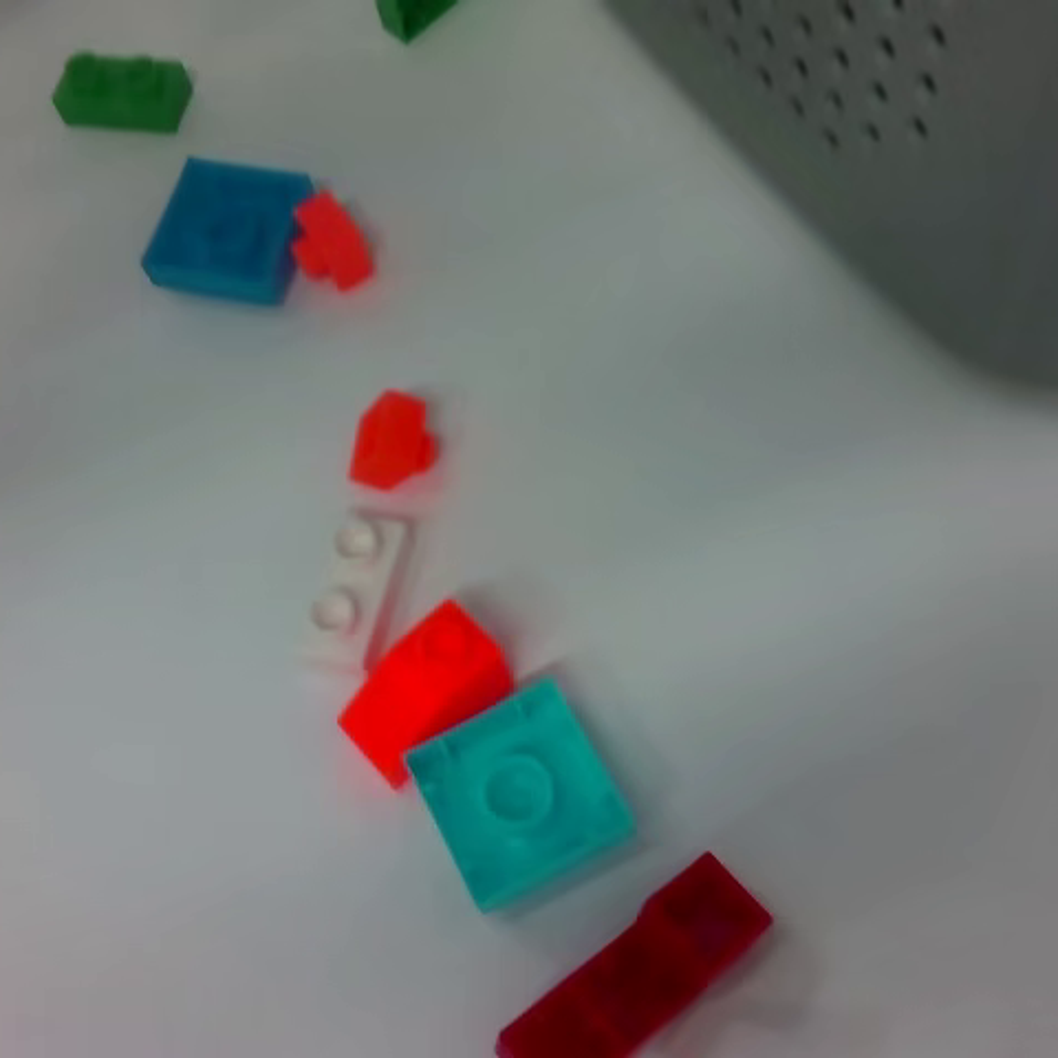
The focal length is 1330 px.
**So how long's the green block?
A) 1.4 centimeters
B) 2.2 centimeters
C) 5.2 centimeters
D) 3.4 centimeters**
D) 3.4 centimeters

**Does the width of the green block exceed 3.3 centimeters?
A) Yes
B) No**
B) No

